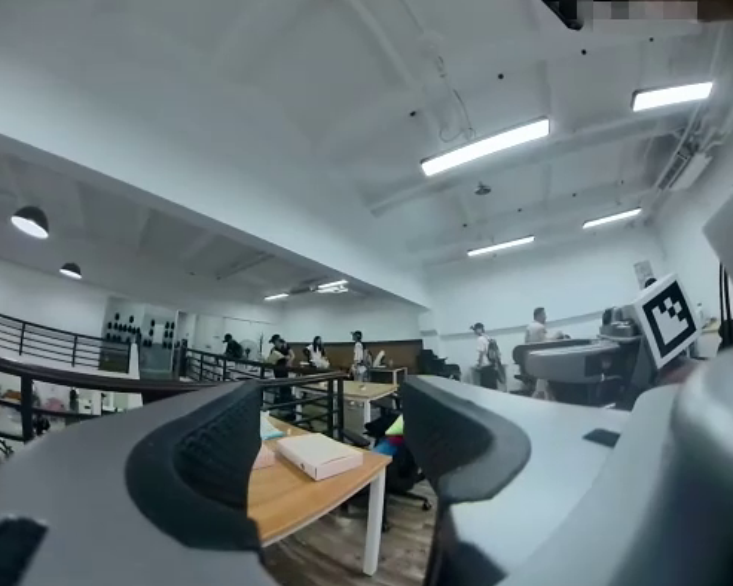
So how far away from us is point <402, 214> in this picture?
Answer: 151.1 in
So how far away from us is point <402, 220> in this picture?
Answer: 157.2 in
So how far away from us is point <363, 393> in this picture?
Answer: 100.1 in
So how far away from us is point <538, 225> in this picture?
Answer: 159.4 in
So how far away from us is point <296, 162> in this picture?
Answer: 87.2 in
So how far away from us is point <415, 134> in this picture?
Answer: 92.3 in
